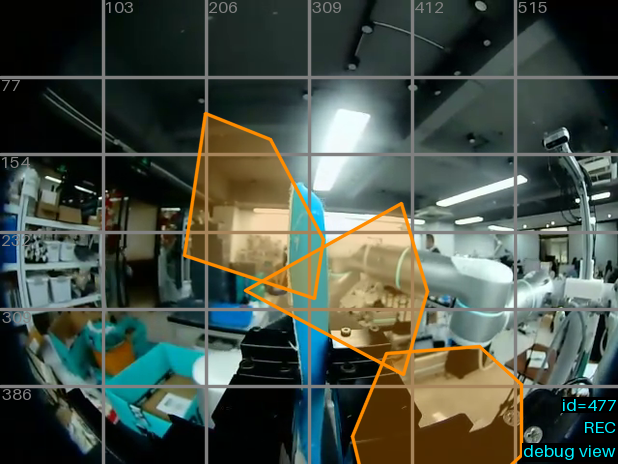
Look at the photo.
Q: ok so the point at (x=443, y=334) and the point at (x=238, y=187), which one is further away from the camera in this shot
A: I think the point at (x=238, y=187).
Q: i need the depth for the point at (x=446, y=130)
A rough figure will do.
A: I'd estimate 2.2 meters.
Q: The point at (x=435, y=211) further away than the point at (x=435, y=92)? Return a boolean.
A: True
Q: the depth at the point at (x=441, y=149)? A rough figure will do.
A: I'd say 2.4 meters.
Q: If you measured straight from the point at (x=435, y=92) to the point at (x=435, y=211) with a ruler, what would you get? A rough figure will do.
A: It's about 3.7 meters.
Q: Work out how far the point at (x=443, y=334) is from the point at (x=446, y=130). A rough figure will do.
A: Close to 2.7 meters.
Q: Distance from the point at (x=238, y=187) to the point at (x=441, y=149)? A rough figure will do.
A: Somewhere around 4.5 meters.
